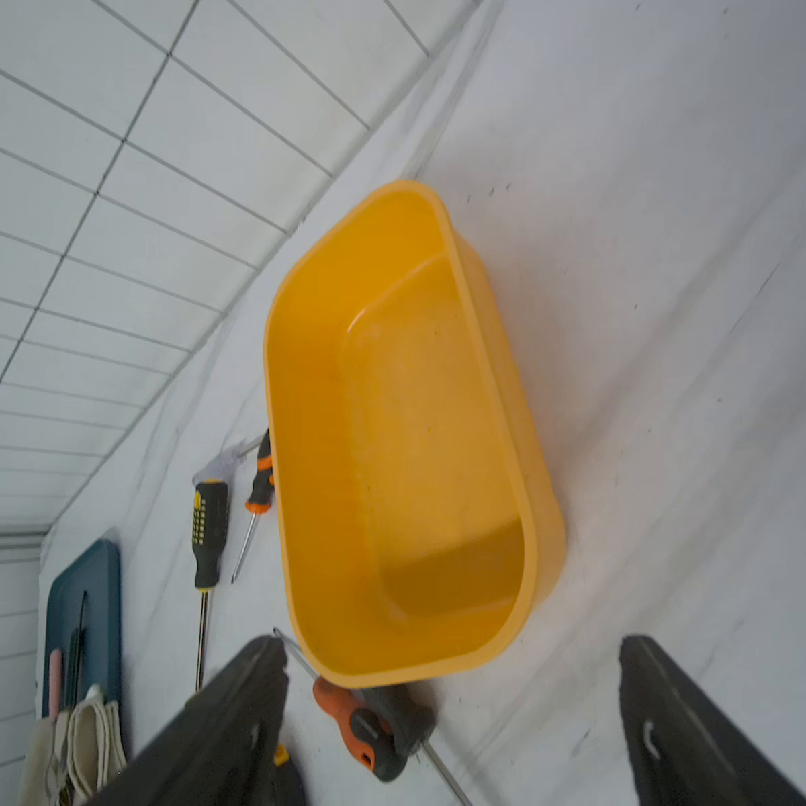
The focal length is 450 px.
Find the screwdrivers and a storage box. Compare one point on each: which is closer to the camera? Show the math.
Screwdrivers: pixel (210, 522), depth ~ 41.2 cm
Storage box: pixel (311, 361), depth ~ 33.7 cm
Compare the depths: 33.7 < 41.2
Closer to the camera: storage box
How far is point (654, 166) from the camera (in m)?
0.237
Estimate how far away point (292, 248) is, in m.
0.444
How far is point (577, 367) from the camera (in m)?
0.245
